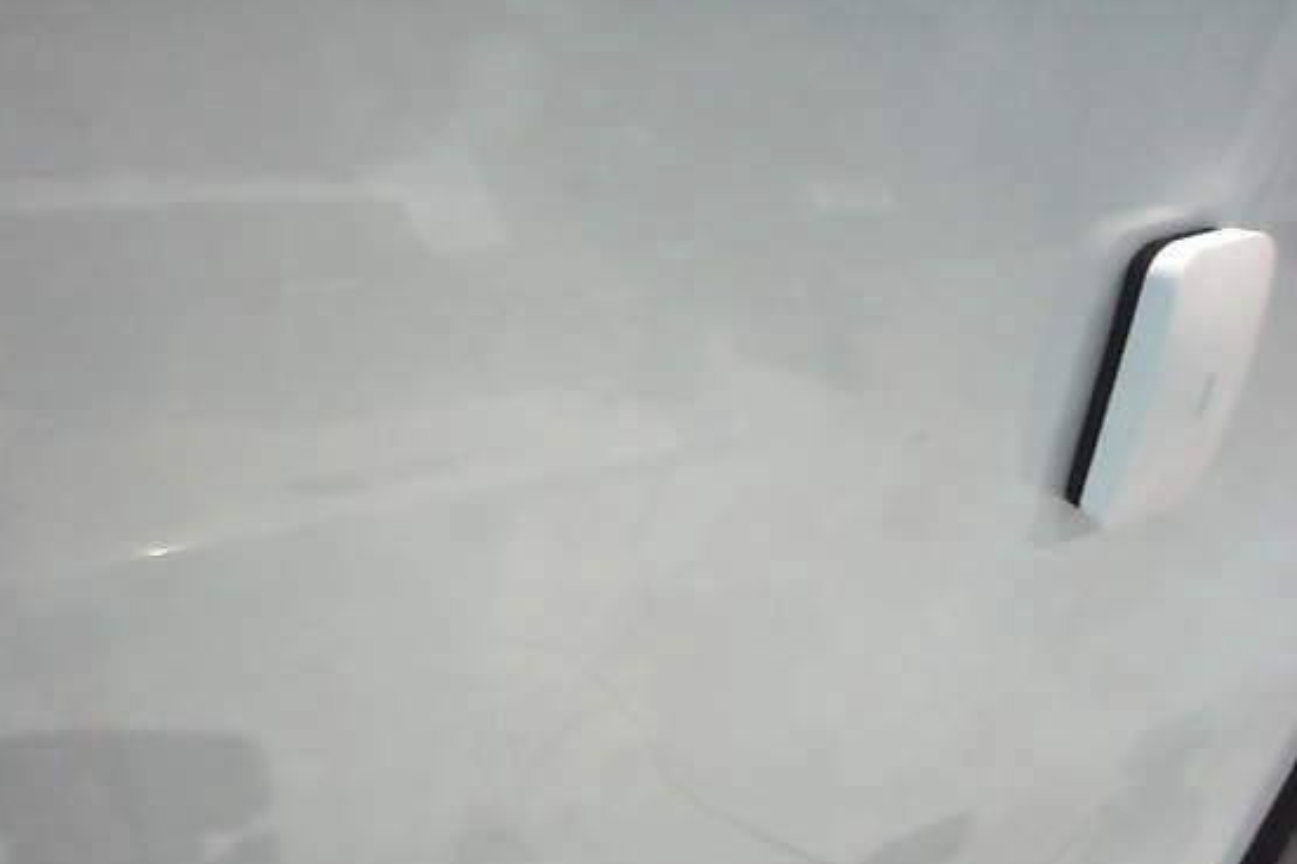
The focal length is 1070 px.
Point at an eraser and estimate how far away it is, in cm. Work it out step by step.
Location: (1180, 375)
Endpoints: (1128, 523), (1213, 226)
Apparent size = sqrt((1213 - 1128)**2 + (523 - 226)**2) = 309 px
Actual size ~ 13.2 cm
Distance from the camera = focal length * actual size / apparent size = 1070 * 13.2 / 309 = 45.7 cm
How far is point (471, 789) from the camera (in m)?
0.384
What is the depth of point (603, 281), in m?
0.312
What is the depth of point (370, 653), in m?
0.337
